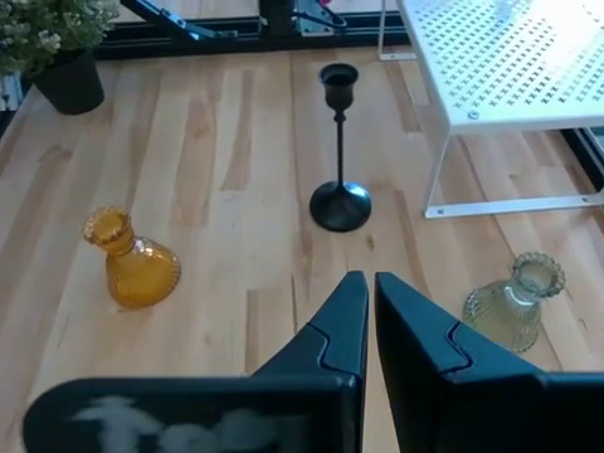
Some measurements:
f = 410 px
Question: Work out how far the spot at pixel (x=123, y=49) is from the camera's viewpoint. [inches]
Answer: The camera is 25.3in from the spot at pixel (x=123, y=49).

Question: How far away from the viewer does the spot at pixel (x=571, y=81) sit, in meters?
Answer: 0.353m from the camera.

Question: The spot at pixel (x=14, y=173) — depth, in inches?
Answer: Its depth is about 20.4in.

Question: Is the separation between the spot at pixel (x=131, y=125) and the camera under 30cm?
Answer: No

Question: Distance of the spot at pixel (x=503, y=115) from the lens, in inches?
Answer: 13.0in from the camera.

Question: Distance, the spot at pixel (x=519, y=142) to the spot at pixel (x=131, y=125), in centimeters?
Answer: My estimate is 50.5cm.

